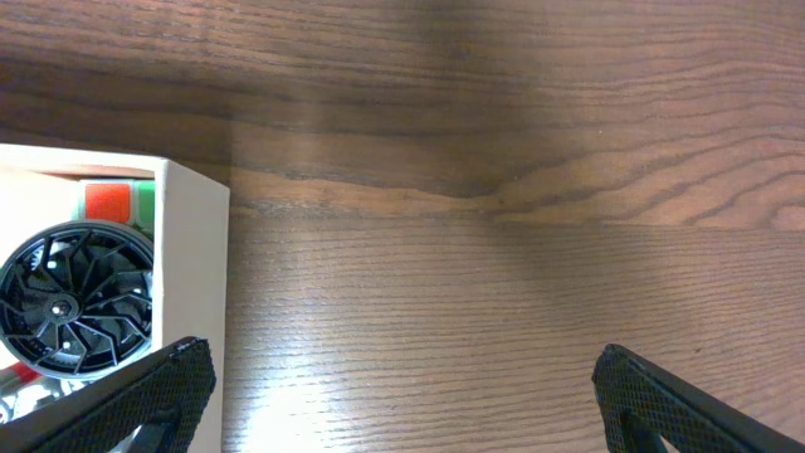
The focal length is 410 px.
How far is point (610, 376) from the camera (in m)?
0.089
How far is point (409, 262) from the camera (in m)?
0.238
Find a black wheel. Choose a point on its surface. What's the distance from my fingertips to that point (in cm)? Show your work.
Where the fingertips would meet: pixel (397, 374), depth ≈ 9.5 cm
Black wheel: pixel (77, 274), depth ≈ 12.9 cm
Ahead = object depth - fingertip depth = 12.9 - 9.5 = 3.4 cm
Right of the fingertips ≈ -10.3 cm
Down from the fingertips ≈ -1.9 cm
Total distance = √(ahead² + right² + down²) = √(3.4² + (-10.3)² + (-1.9)²) = 11.0 cm
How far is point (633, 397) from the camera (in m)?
0.080
